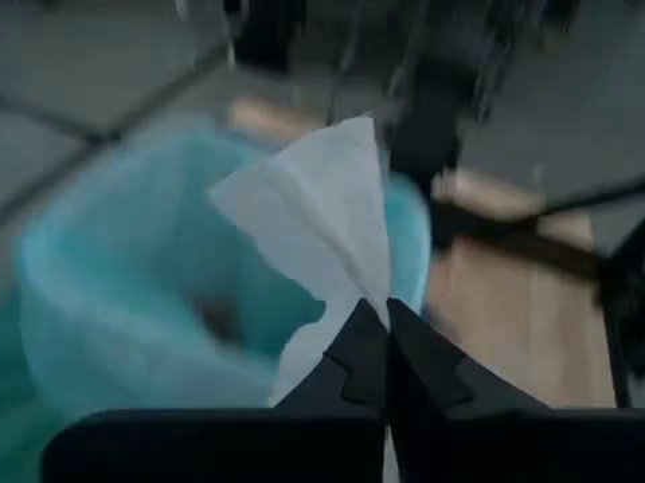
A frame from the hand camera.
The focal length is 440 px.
How much distance lies between the surface at column 543, row 172 and the surface at column 23, row 185, point to point (feet)? No need to be exact.
The distance is about 8 feet.
between the surface at column 69, row 54 and the surface at column 22, row 421 which is further from camera
The surface at column 69, row 54 is the more distant one.
If you measured from the camera, would the surface at column 382, row 94 or the surface at column 8, row 86 be closer?
The surface at column 8, row 86.
distance from camera to the surface at column 23, row 185 (feet)? No need to be exact.
Maybe 6 feet.
What distance separates the surface at column 543, row 172 from the camera (feet)? No need to be exact.
Its depth is about 8 feet.
